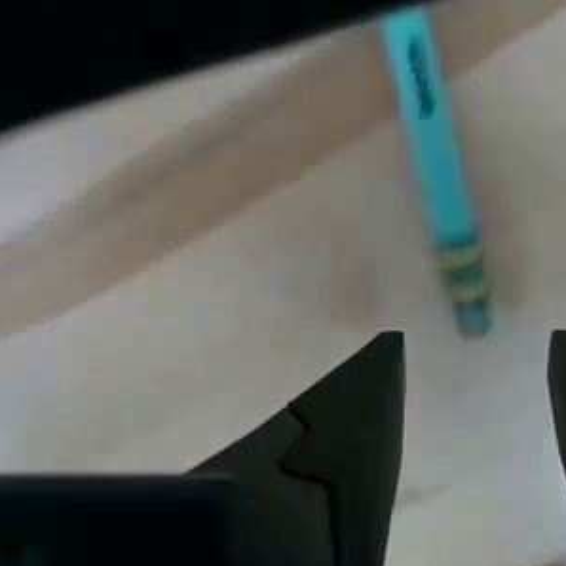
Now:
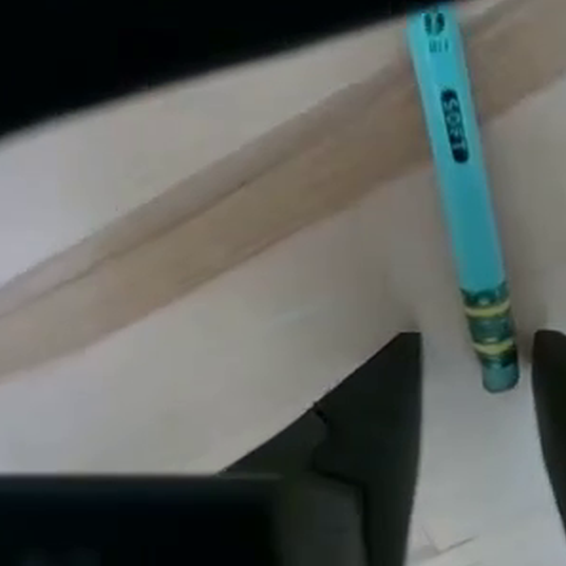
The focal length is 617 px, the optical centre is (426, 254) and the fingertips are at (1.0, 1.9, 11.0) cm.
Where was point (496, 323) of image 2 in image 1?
[469, 271]
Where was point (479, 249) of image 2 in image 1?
[449, 199]
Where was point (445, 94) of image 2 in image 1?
[411, 51]
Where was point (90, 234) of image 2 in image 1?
[68, 200]
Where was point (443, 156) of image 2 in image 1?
[410, 112]
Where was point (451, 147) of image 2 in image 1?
[417, 102]
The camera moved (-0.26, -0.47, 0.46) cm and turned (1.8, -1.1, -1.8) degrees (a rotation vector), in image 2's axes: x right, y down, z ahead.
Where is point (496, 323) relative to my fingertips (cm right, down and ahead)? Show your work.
Same point in image 1: (469, 271)
Lens distortion: small
With the camera's turn undone = (469, 271) rotated by (-1.8, 1.1, 1.8) degrees = (480, 292)
Disparity in y = 292 − 323 = -31 px
Pixels from centre = 292 − 254 = 38 px
Depth = (focal length × move down − pixels from centre × move ahead) ÷ disparity = (617 × (-0.47) − 38 × 0.46) ÷ (-31) = (-289.99 − 17.48) ÷ (-31) = -307.47 ÷ (-31) = 9.9 cm
Right of the camera = (x − centre x) × depth ÷ focal length = (496 − 426) × 9.9 ÷ 617 = 1.1 cm
Down from the camera = (y − centre y) × depth ÷ focal length = (323 − 254) × 9.9 ÷ 617 = 1.1 cm
Offset = (right, down, depth) − fingertips = (1.1, 1.1, 9.9) − (1.0, 1.9, 11.0) = (0.1, -0.8, -1.1) cm
Between the fingers? maybe
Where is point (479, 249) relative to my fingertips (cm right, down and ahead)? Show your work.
Same point in image 1: (449, 199)
Lens distortion: small
With the camera's turn undone = (449, 199) rotated by (-1.8, 1.1, 1.8) degrees = (462, 219)
Disparity in y = 219 − 249 = -30 px
Pixels from centre = 219 − 254 = -35 px
Depth = (focal length × move down − pixels from centre × move ahead) ÷ disparity = (617 × (-0.47) − (-35) × 0.46) ÷ (-30) = (-289.99 − (-16.1)) ÷ (-30) = -273.89 ÷ (-30) = 9.1 cm
Right of the camera = (x − centre x) × depth ÷ focal length = (479 − 426) × 9.1 ÷ 617 = 0.8 cm
Down from the camera = (y − centre y) × depth ÷ focal length = (249 − 254) × 9.1 ÷ 617 = -0.1 cm
Offset = (right, down, depth) − fingertips = (0.8, -0.1, 9.1) − (1.0, 1.9, 11.0) = (-0.2, -2.0, -1.9) cm
Between the fingers? no
